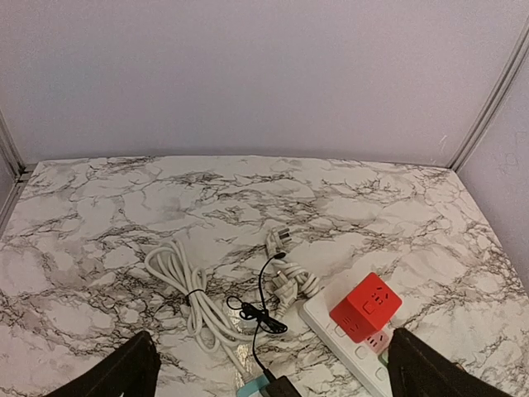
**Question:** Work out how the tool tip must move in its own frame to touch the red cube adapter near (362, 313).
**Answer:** 4.2 inches to the right, 5.9 inches down and 6.0 inches forward

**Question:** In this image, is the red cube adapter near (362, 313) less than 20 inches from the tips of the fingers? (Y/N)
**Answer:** Y

